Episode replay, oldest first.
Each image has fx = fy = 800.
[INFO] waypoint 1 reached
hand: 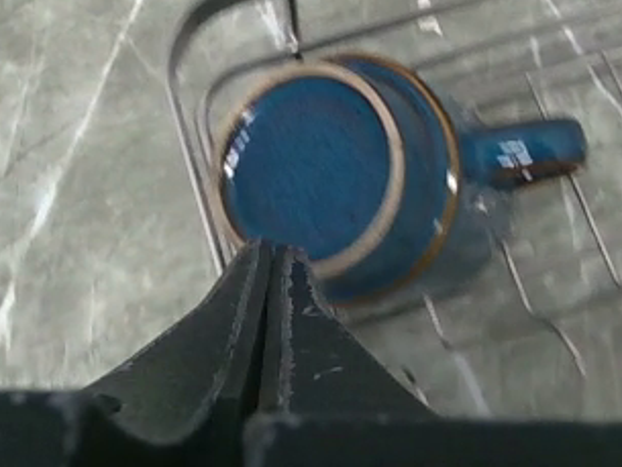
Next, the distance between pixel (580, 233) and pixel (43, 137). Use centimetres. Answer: 19.8 cm.
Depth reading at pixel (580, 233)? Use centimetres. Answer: 28.8 cm.
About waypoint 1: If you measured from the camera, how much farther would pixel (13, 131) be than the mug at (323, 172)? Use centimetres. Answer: 10.9 cm.
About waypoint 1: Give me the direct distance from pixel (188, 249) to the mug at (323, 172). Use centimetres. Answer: 11.4 cm.
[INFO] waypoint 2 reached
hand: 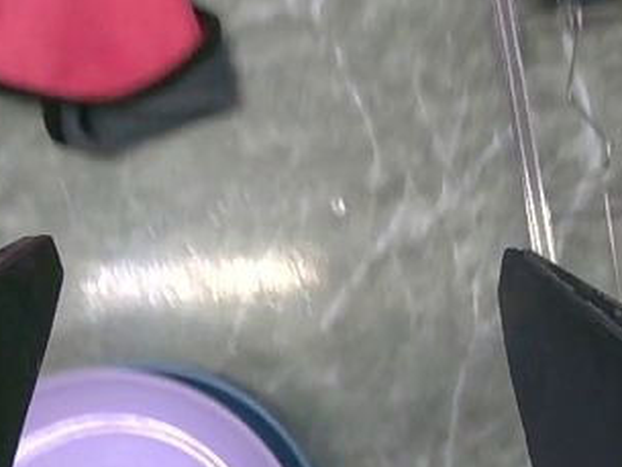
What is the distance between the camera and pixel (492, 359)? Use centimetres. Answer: 43.6 cm.
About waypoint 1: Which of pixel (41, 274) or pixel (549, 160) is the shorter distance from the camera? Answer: Pixel (549, 160).
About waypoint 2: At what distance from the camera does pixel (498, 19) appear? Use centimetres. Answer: 45.4 cm.
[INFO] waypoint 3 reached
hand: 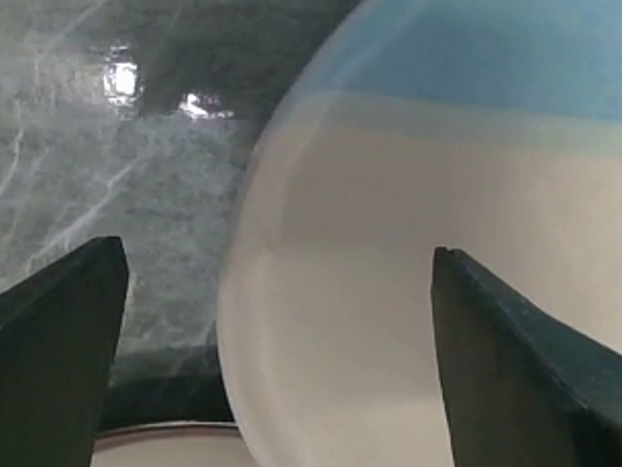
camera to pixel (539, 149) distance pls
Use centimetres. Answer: 17.1 cm.
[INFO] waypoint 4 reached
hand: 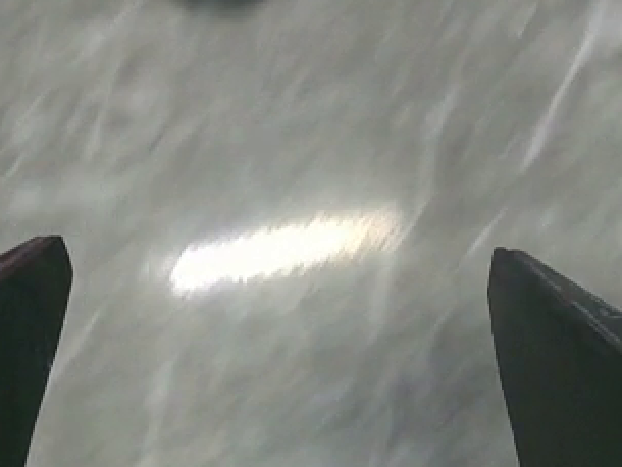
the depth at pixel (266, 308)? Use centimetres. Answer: 36.5 cm.
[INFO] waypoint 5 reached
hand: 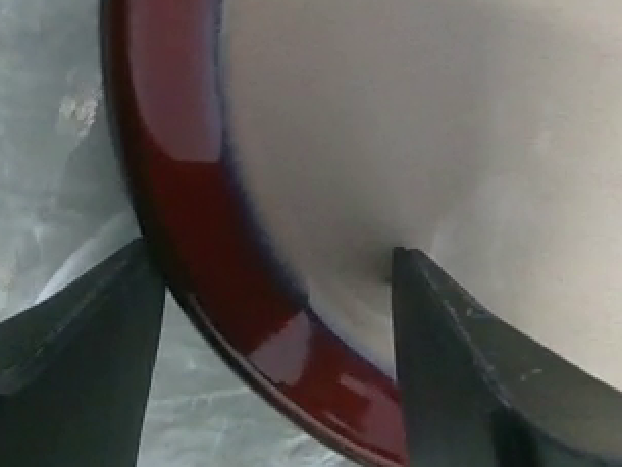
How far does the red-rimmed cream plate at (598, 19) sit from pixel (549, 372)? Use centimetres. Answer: 6.9 cm.
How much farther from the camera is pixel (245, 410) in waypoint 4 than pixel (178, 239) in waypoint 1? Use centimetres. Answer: 7.7 cm.
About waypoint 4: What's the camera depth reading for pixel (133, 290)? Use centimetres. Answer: 37.1 cm.
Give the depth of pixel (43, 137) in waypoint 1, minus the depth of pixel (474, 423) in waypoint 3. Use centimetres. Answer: 17.6 cm.
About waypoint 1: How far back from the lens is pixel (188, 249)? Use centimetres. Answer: 28.5 cm.
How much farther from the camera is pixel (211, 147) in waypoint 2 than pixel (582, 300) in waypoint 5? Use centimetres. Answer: 28.8 cm.
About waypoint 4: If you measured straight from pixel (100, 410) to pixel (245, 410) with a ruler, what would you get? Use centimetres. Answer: 6.6 cm.
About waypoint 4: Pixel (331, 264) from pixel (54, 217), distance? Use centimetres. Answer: 13.3 cm.
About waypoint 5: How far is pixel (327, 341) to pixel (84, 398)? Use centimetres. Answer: 7.4 cm.
